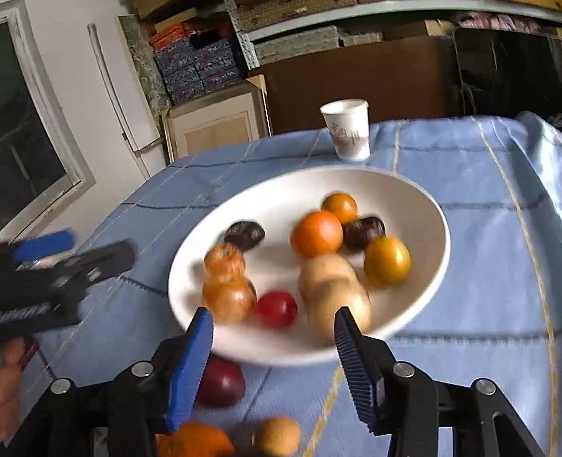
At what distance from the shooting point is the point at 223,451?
12.8cm

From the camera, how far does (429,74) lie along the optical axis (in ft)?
3.124

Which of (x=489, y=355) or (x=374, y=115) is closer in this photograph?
(x=489, y=355)

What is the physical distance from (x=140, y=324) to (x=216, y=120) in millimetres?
1286

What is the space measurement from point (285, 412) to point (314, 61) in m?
1.286

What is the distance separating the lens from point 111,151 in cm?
130.3

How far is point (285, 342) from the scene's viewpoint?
199 millimetres

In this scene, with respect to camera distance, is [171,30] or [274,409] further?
[171,30]

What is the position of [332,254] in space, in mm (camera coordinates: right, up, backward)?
(40, -20, -222)

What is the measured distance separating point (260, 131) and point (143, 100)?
2.481 feet

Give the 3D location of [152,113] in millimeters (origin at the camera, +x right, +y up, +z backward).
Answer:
(-743, 678, -1492)

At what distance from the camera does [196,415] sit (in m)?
0.174

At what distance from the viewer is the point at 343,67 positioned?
1.087 meters

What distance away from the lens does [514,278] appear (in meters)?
0.184

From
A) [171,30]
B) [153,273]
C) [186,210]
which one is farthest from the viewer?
[171,30]

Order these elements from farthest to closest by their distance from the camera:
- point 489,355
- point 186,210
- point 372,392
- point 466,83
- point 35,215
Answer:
1. point 35,215
2. point 466,83
3. point 186,210
4. point 489,355
5. point 372,392

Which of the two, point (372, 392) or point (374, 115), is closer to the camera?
point (372, 392)

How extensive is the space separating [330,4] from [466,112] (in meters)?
0.702

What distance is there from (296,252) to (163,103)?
65.96 inches

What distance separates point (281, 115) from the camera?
4.277 ft

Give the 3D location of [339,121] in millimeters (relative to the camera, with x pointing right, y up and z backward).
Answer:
(86, 156, -403)

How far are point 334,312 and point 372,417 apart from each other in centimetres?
10.4

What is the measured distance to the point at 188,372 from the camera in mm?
81
